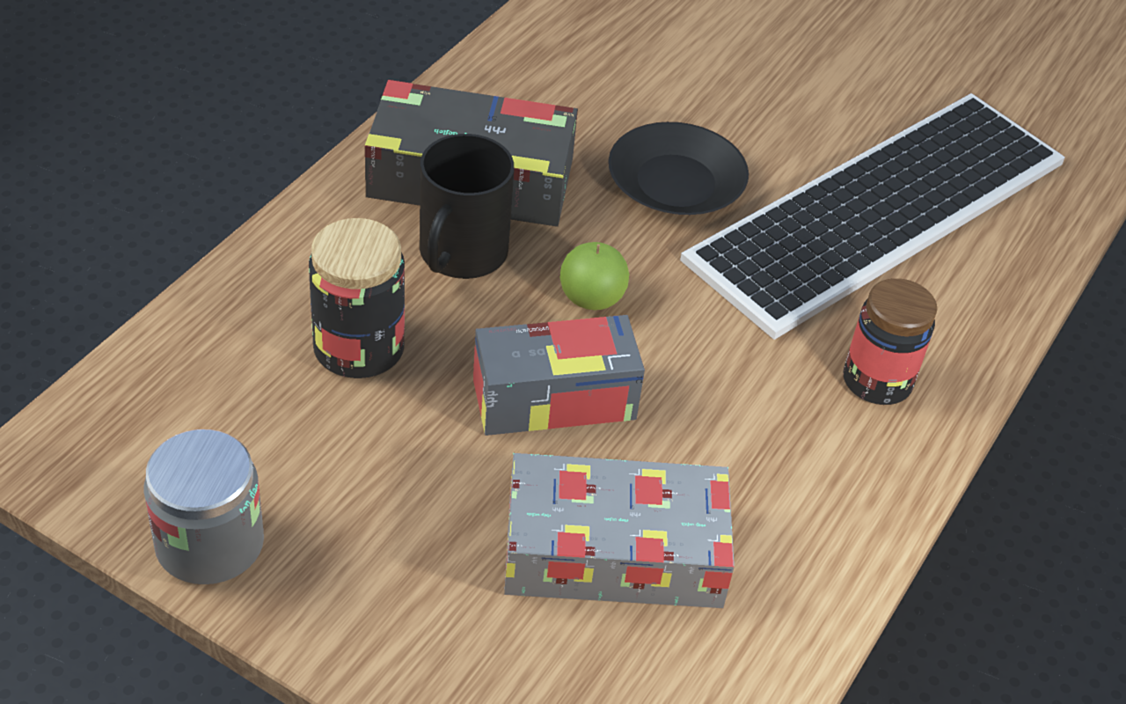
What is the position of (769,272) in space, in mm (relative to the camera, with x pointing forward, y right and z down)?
(1550, 197, -76)

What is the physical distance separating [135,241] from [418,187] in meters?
0.988

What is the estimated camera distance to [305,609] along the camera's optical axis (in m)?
1.274

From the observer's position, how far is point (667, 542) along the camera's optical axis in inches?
50.06

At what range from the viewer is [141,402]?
1404 mm

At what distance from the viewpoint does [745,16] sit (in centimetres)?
186.0

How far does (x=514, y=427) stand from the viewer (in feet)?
4.613

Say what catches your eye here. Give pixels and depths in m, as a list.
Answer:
- jar (357,297): 1.359 m
- keyboard (869,214): 1.617 m

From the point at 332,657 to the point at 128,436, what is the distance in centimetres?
28.4

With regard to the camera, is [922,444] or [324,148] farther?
[324,148]

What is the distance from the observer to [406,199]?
159.6 cm

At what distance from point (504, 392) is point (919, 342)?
0.363m

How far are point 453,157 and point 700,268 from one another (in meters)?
0.259

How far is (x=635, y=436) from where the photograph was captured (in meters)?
1.420

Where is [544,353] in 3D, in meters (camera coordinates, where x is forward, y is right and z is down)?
(1.387, -0.016, 0.001)

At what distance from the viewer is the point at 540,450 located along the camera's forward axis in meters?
1.401

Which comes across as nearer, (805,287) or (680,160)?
(805,287)

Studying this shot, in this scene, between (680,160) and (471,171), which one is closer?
(471,171)
